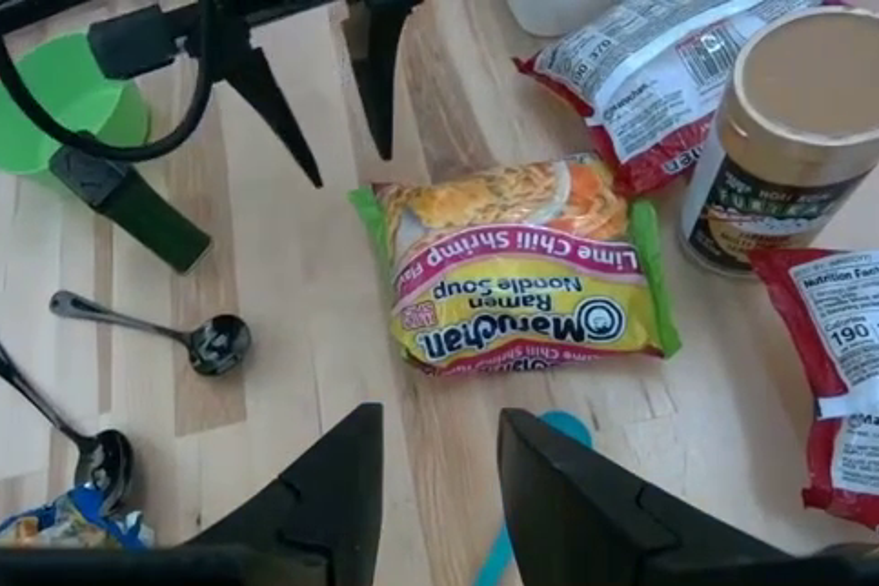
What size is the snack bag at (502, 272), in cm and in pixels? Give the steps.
Real span ≈ 12.8 cm
Opposite edges: (393, 288), (658, 251)
Apparent span = √((658 − 393)² + (288 − 251)²) = 268 px
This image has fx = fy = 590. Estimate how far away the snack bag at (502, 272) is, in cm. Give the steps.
Distance = focal length × real span ÷ apparent span = 590 × 12.8 ÷ 268 = 28.2 cm
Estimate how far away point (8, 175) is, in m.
0.460
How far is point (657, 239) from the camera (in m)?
0.309
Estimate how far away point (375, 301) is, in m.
0.340
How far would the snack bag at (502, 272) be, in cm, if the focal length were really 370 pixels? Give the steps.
Distance = focal length × real span ÷ apparent span = 370 × 12.8 ÷ 268 = 17.7 cm
